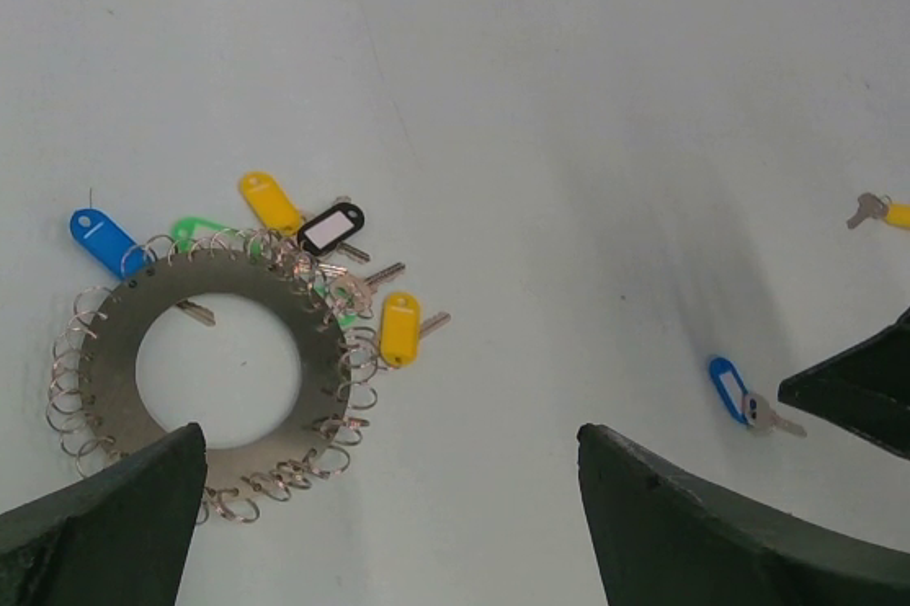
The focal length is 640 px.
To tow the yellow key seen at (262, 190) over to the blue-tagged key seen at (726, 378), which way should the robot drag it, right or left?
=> right
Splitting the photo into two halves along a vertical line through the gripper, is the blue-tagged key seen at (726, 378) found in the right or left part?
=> right
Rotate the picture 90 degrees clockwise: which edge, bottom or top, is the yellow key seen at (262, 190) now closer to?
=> top
